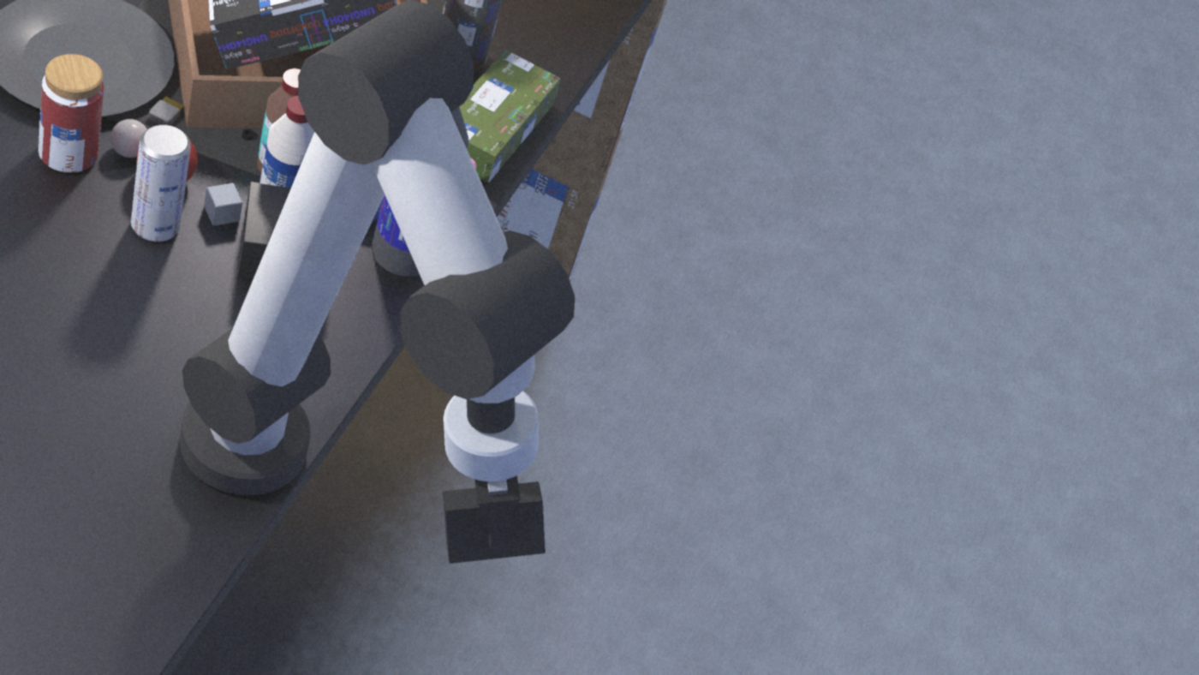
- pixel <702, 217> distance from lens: 3.60 meters
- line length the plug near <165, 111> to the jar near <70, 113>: 0.17 meters
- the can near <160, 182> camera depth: 2.20 meters
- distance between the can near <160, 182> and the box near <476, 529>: 0.58 meters
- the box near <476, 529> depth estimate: 1.90 meters
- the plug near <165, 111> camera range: 2.39 meters
